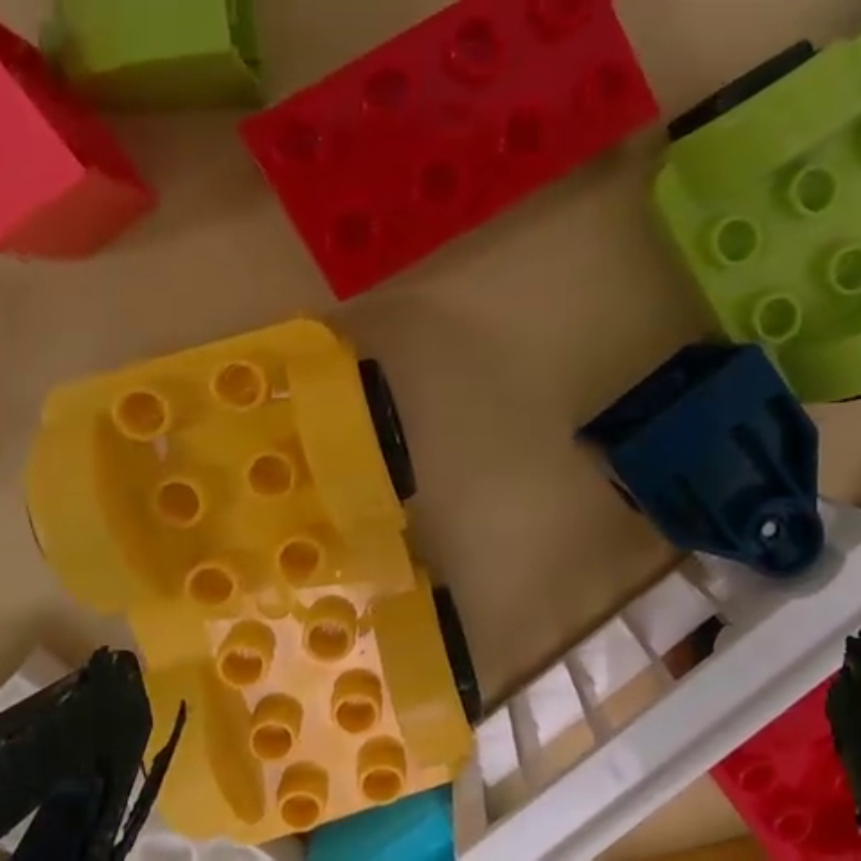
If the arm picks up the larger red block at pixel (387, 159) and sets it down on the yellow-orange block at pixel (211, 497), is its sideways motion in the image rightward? no
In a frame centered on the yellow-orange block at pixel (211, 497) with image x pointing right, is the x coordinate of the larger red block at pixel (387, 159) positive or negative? positive
